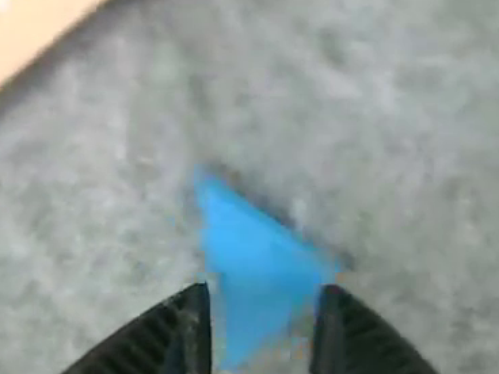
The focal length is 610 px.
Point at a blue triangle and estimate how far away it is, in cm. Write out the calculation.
Position in the image: (252, 260)
Opposite edges: (206, 269), (323, 253)
Size in the image = √((323 - 206)² + (269 - 253)²) = 118 px
True size ≈ 2.5 cm
Depth = focal length · true size / size in the image = 610 · 2.5 / 118 = 12.9 cm
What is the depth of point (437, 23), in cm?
11.2
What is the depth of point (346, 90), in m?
0.117
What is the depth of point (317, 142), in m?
0.121
